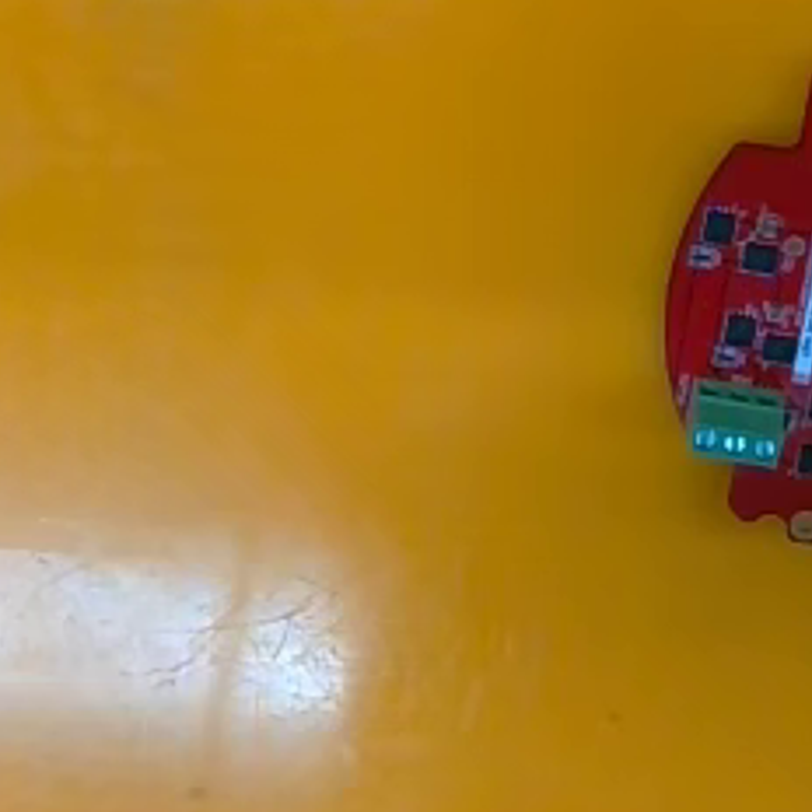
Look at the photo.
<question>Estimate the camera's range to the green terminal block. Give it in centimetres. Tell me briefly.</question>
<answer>Looks like 23.2 cm.</answer>
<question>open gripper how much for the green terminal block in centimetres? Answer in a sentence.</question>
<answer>It measures about 1.6 cm.</answer>
